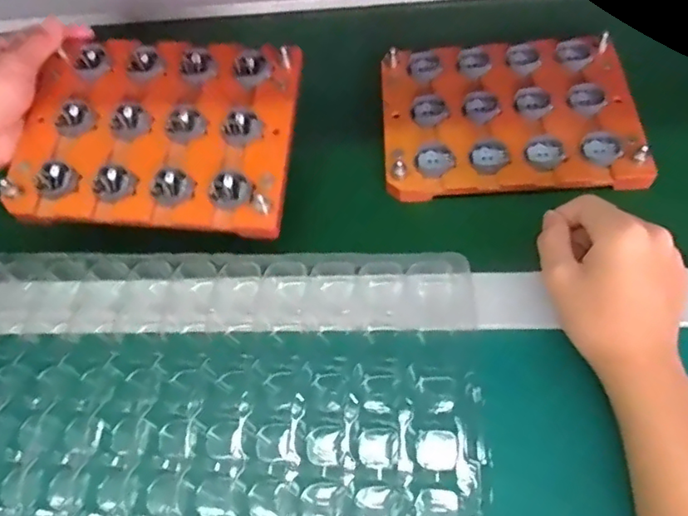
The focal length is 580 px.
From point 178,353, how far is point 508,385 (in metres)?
0.21

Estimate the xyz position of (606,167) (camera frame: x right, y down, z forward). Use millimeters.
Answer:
(189, -65, 420)

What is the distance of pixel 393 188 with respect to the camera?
434 millimetres

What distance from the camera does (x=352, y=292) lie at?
1.282ft

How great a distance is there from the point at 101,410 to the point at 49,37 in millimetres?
271

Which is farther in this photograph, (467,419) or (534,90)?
(534,90)

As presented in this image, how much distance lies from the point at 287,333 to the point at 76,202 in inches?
6.66

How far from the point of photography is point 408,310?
1.254 feet

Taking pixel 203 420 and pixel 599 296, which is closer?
pixel 599 296

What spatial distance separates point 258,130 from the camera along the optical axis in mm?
406

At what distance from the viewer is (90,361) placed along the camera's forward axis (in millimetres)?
386

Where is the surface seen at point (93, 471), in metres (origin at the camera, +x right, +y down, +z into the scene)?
(-0.152, 0.129, 0.349)

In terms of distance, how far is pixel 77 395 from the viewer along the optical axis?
37.4 centimetres

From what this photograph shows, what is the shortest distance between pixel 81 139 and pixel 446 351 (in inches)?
11.51

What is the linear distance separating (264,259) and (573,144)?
0.24m

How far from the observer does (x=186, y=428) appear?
361mm

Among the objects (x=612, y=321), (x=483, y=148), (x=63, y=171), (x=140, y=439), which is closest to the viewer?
(x=612, y=321)

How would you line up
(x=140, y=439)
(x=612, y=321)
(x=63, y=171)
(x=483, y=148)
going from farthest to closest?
(x=483, y=148), (x=63, y=171), (x=140, y=439), (x=612, y=321)

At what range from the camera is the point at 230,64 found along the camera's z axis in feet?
1.40

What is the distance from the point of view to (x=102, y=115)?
41.7 centimetres

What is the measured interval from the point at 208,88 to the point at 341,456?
10.70 inches

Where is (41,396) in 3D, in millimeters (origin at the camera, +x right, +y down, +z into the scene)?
(-198, 91, 376)
